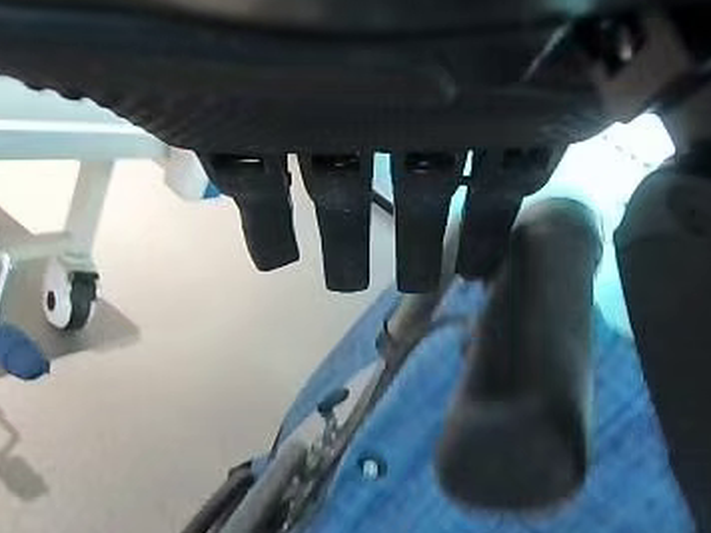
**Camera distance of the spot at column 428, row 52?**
The camera is 5.3 cm from the spot at column 428, row 52.

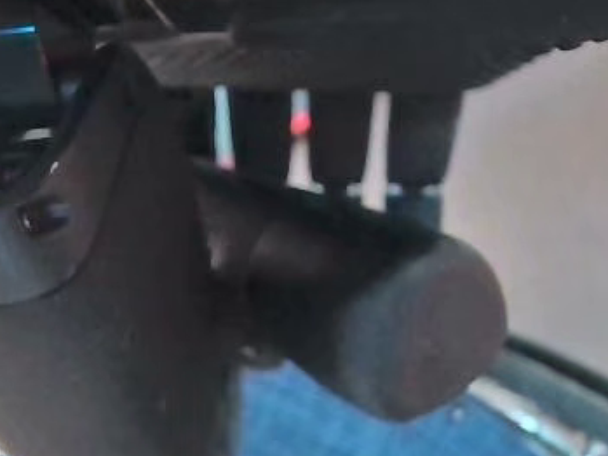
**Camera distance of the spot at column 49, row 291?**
The camera is 5.7 cm from the spot at column 49, row 291.

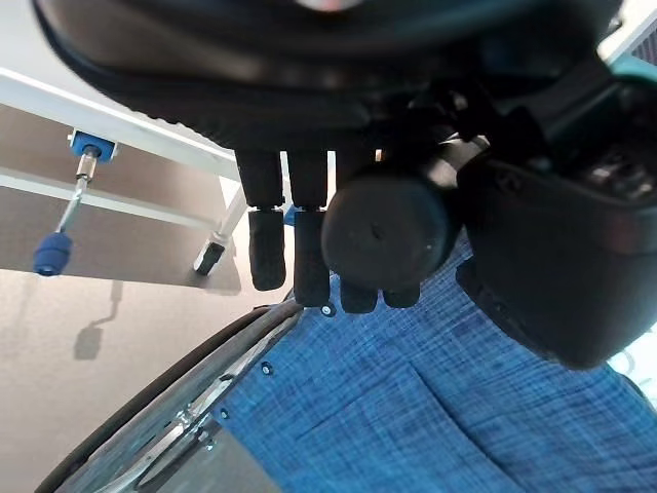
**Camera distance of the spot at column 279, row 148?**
The camera is 7.3 cm from the spot at column 279, row 148.

